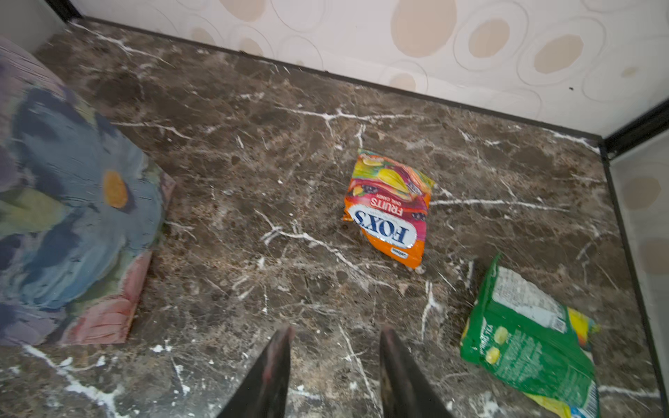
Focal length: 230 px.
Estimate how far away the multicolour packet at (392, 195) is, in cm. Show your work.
Physical span ≈ 13.0 cm
Edges: (377, 248), (402, 164)
Span in pixels = √((402 - 377)² + (248 - 164)²) = 88 px
Depth = focal length · physical span / span in pixels = 230 · 13.0 / 88 = 34.0 cm
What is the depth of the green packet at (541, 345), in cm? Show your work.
Physical span ≈ 10.6 cm
Edges: (516, 388), (565, 306)
Span in pixels = √((565 - 516)² + (388 - 306)²) = 96 px
Depth = focal length · physical span / span in pixels = 230 · 10.6 / 96 = 25.4 cm
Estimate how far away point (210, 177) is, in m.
0.374
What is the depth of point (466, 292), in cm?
32.1
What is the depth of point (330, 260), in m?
0.331
